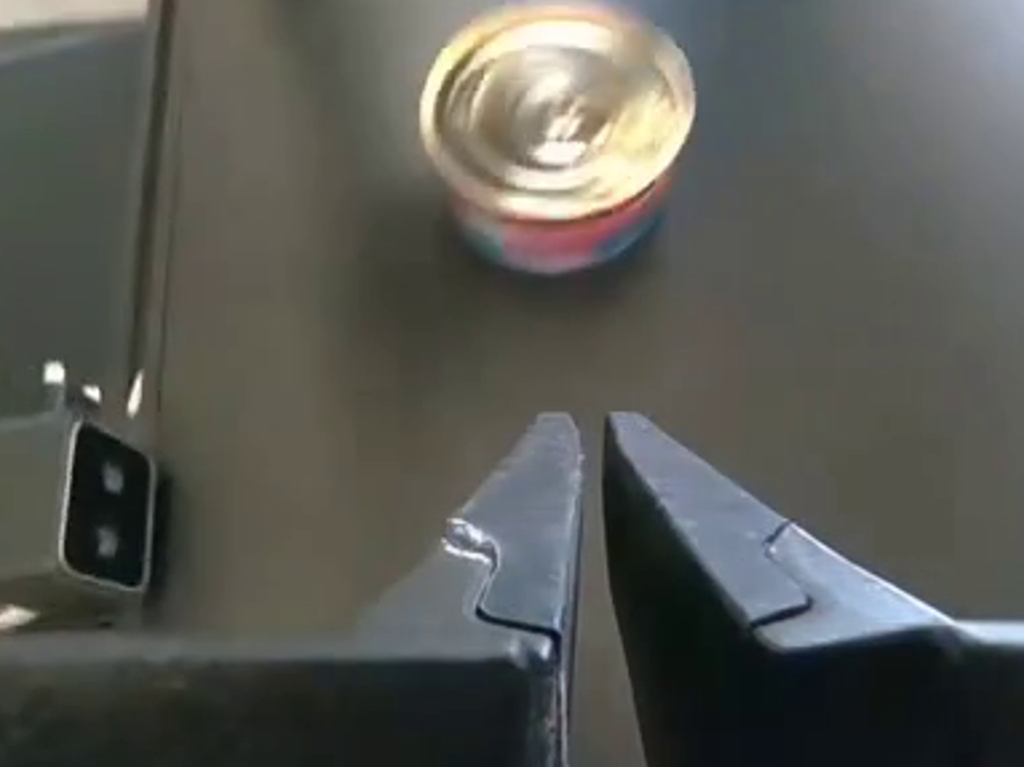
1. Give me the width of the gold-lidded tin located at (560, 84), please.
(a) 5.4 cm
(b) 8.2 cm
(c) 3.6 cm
(b) 8.2 cm
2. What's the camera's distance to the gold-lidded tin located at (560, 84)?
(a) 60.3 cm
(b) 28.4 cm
(b) 28.4 cm
